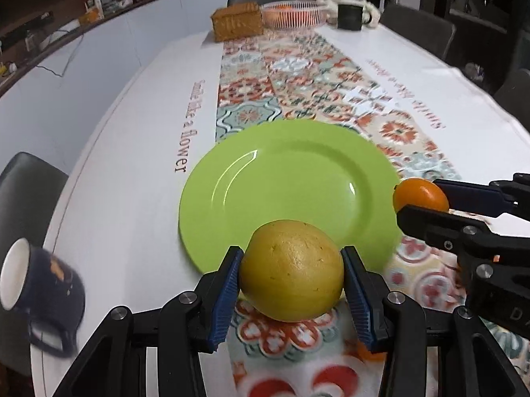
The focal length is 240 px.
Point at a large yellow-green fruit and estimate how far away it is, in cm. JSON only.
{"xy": [291, 271], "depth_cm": 8.8}
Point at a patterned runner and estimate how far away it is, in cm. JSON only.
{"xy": [294, 79], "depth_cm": 41.6}
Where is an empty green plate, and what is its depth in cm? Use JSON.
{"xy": [290, 182], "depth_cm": 25.2}
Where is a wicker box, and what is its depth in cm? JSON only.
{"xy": [237, 22], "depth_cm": 60.4}
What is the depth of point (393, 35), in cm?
66.1
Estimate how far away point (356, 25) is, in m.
0.65
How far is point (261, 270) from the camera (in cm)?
9.0
